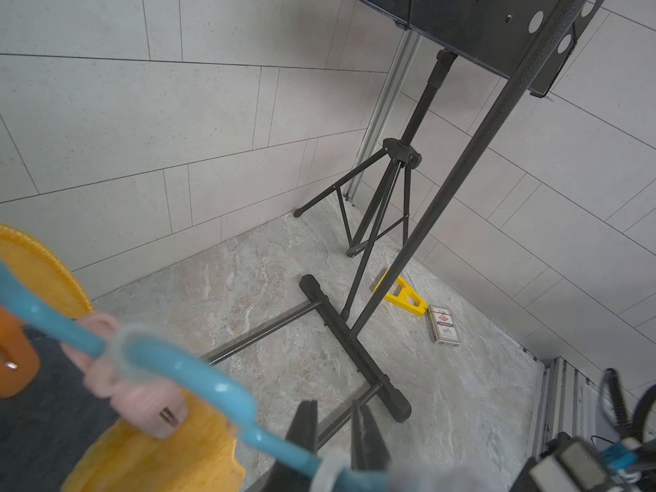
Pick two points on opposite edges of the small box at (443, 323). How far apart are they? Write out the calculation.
True span ≈ 8.7 cm
Edge pixels: (440, 307), (447, 345)
Span in the image = √((447 - 440)² + (345 - 307)²) = 39 px
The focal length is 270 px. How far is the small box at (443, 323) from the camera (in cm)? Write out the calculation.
Distance = focal length × true span / span in the image = 270 × 8.7 / 39 = 60.2 cm
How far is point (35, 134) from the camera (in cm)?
27.7
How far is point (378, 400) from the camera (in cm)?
48.7
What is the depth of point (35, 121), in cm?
27.1
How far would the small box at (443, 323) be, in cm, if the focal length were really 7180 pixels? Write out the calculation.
Distance = focal length × true span / span in the image = 7180 × 8.7 / 39 = 1601.7 cm
